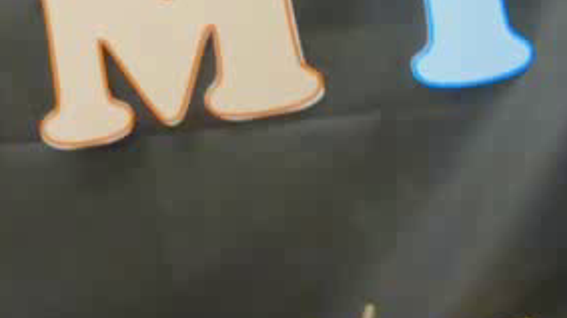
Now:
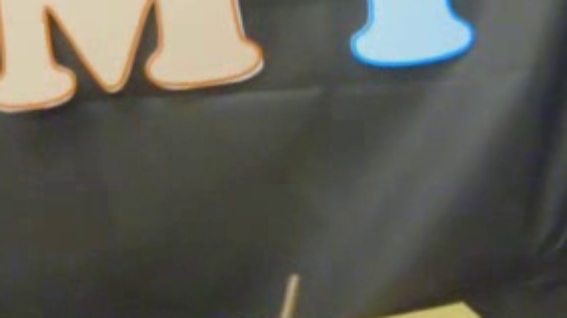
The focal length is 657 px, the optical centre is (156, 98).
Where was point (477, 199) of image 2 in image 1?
[541, 216]
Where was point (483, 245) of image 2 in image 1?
[549, 261]
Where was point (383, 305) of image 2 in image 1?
out of view
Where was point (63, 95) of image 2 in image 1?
[121, 129]
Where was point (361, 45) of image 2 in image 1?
[422, 66]
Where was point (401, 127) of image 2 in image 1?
[465, 147]
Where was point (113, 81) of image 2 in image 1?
[172, 113]
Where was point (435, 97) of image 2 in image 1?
[497, 115]
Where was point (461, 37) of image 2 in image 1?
[521, 54]
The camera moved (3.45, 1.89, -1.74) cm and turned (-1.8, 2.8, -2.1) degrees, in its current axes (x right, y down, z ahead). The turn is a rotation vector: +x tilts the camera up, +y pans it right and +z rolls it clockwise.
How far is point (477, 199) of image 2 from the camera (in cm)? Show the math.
Match in image 1: (541, 216)
Lens distortion: too large to triangulate
Depth: about 78.2 cm
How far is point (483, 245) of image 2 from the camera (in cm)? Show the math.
Match in image 1: (549, 261)
Lens distortion: too large to triangulate
Depth: about 79.3 cm
